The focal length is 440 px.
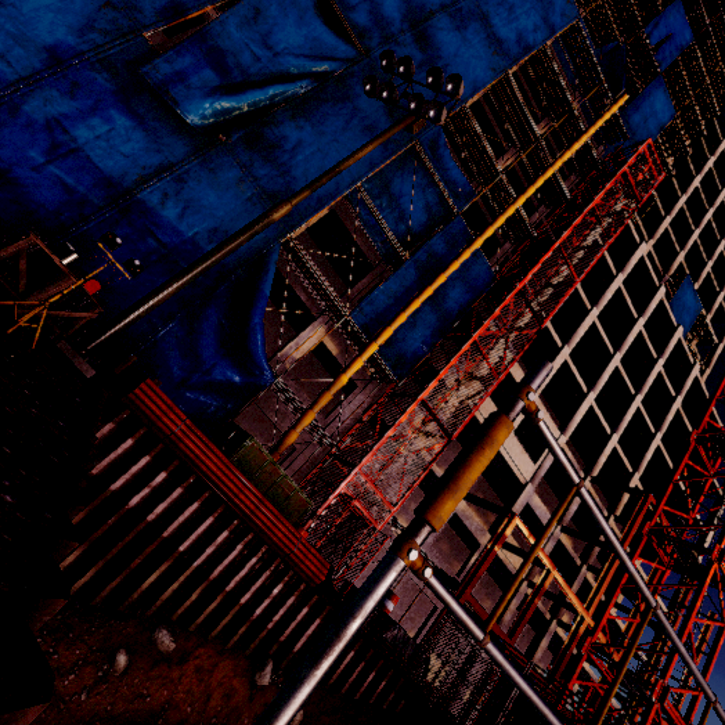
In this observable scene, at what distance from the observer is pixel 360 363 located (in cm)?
1802

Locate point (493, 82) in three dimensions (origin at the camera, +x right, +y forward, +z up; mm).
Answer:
(6834, 22204, 14691)

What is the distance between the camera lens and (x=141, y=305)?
30.5 feet

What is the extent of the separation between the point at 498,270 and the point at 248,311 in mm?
15253

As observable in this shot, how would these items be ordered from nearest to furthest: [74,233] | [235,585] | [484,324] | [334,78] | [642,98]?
[235,585]
[74,233]
[334,78]
[484,324]
[642,98]

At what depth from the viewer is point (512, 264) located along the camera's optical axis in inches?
997

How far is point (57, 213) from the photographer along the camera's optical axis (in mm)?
13587

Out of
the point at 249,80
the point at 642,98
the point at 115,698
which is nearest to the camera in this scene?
the point at 115,698

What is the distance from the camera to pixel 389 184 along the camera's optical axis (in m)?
19.8

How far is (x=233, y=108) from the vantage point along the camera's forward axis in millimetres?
15670

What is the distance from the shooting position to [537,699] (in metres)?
1.23

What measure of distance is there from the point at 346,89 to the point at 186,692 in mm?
20406

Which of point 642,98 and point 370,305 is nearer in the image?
point 370,305

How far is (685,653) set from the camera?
63.5 inches

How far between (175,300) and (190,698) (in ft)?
36.3

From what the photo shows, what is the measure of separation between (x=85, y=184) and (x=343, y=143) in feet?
31.9

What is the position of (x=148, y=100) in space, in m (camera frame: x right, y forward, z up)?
(-7.23, 14.63, 8.89)

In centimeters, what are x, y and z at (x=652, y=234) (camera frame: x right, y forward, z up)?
(2712, 4022, 1204)

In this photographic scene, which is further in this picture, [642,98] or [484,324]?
[642,98]

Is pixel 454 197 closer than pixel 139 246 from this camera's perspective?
No

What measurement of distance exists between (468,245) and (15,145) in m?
17.5

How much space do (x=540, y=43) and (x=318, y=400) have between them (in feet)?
77.7

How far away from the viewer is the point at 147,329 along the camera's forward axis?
588 inches
